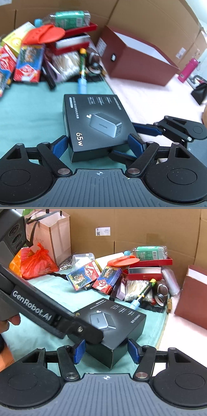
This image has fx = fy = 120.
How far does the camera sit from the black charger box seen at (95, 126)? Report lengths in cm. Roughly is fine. Roughly 14 cm from the viewpoint.
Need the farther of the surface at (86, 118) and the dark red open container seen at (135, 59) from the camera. That's the dark red open container seen at (135, 59).
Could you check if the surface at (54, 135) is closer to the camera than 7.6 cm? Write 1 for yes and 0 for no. 0
